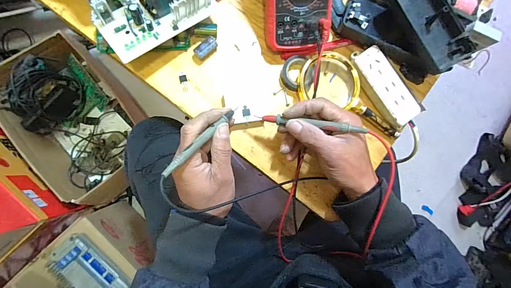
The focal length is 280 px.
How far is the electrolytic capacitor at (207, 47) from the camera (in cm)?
38.8
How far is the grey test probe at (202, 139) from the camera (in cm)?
31.8
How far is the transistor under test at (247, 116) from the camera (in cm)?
37.9
